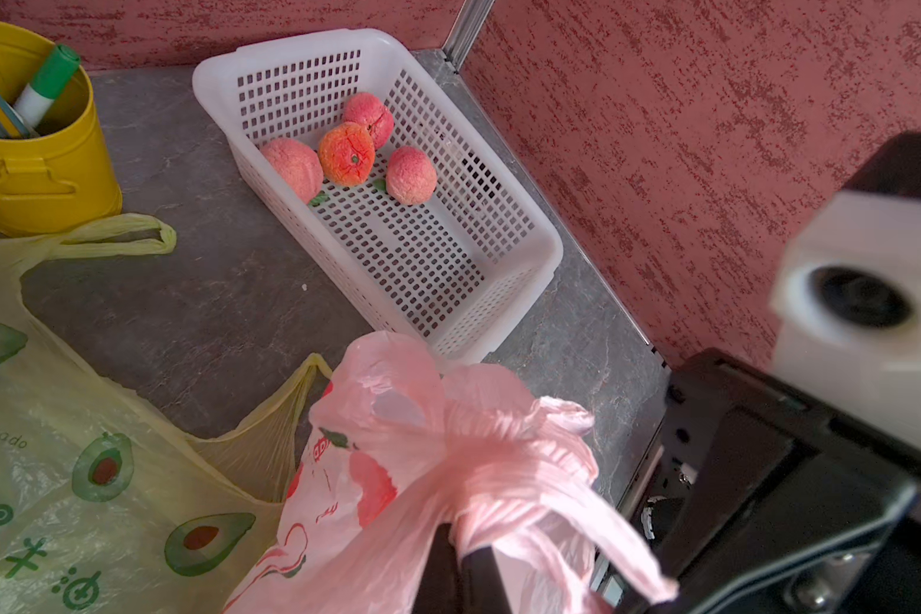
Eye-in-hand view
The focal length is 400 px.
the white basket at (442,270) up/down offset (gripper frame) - 3.8 in down
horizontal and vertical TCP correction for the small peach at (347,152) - 4.9 in to the left and 1.6 in up
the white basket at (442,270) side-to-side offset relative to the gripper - 0.9 in to the left
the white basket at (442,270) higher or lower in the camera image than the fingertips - higher
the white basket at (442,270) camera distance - 20.4 in
